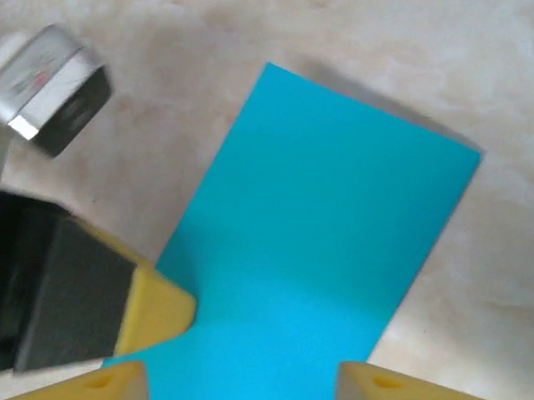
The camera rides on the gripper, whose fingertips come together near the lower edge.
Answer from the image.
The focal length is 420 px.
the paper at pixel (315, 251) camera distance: 0.180m
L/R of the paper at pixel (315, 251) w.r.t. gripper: Right
